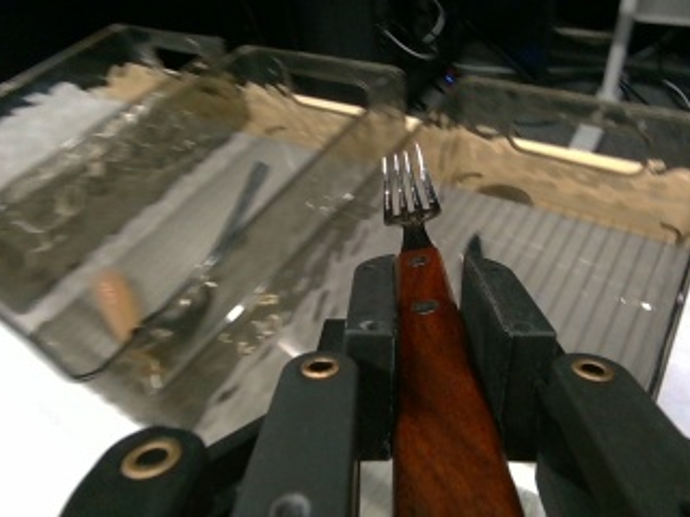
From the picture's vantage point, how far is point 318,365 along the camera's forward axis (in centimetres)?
7.2

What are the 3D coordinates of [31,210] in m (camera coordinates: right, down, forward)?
(-0.202, -0.031, 0.318)

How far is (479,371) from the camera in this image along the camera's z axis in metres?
0.08

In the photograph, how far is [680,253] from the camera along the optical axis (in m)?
0.26

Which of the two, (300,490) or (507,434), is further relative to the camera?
(507,434)

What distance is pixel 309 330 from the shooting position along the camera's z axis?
278 millimetres

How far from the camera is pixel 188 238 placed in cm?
35.8

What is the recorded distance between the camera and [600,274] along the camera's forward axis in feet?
0.86

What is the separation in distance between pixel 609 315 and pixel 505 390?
208 mm

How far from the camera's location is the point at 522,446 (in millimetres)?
73

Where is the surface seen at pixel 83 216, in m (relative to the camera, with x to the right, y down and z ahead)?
(-0.180, -0.029, 0.338)

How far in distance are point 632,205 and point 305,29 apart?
1.23 metres

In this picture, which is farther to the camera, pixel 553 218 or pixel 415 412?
pixel 553 218

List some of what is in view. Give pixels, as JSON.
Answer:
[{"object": "fork", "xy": [412, 199]}]

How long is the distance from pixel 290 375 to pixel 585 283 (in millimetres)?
240

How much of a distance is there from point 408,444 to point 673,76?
1.89m

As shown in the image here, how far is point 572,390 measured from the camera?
0.06m

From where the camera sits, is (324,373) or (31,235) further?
(31,235)
